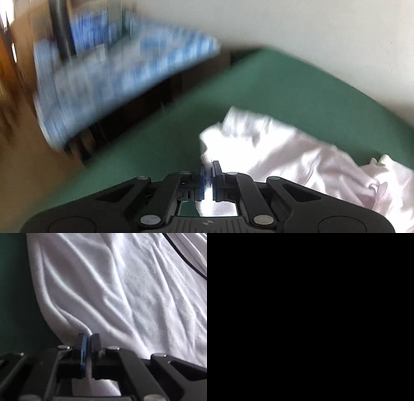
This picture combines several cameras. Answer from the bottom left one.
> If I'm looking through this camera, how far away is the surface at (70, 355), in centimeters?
Approx. 10.8 centimeters
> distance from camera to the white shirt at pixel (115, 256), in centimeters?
Approx. 25.8 centimeters
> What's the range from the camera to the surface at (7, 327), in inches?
Approx. 6.9 inches
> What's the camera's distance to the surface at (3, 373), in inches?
Approx. 2.9 inches
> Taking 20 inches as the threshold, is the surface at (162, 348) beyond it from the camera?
No
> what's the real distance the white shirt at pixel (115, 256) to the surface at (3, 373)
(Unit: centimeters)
Approx. 21.5 centimeters
